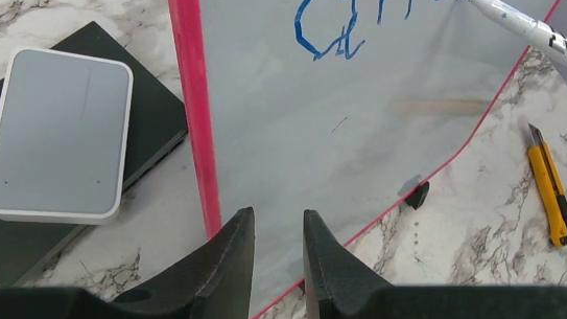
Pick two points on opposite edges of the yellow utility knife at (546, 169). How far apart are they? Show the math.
Physical size: about 14.7 cm
Endpoints: (535, 126), (566, 244)
Size in the image = sqrt((566 - 535)^2 + (244 - 126)^2) = 122 px
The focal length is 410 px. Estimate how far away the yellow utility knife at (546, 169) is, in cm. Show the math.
Depth = focal length * physical size / size in the image = 410 * 14.7 / 122 = 49.4 cm
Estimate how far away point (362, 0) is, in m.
0.131
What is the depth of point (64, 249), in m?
0.284
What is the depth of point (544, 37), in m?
0.172
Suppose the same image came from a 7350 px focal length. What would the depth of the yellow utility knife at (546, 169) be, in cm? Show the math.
Depth = focal length * physical size / size in the image = 7350 * 14.7 / 122 = 885.6 cm
